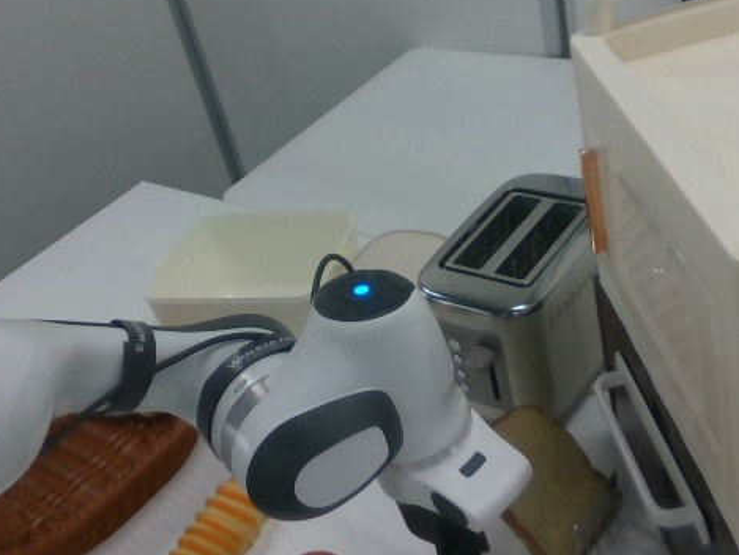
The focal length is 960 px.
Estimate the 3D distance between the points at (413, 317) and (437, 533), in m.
0.20
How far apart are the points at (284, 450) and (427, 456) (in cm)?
12.3
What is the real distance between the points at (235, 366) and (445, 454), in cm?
16.4
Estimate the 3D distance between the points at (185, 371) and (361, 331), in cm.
15.1
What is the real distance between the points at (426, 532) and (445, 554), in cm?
2.7
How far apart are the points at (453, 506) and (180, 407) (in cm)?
21.1
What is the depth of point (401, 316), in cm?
63.8
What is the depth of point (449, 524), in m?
0.74
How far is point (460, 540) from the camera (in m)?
0.75
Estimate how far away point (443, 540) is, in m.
0.75
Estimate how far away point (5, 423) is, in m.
0.51
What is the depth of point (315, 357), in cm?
63.6
